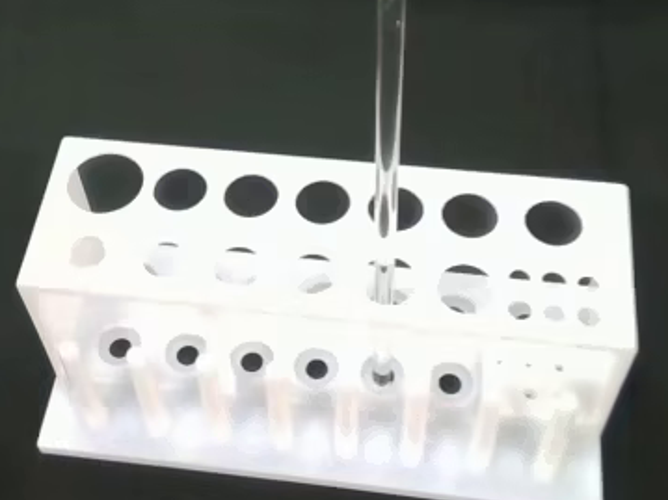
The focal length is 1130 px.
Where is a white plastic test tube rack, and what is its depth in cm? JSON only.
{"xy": [324, 324], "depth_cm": 42.3}
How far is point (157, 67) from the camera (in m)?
0.607
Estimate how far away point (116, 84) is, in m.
0.602
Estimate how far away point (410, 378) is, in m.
0.439
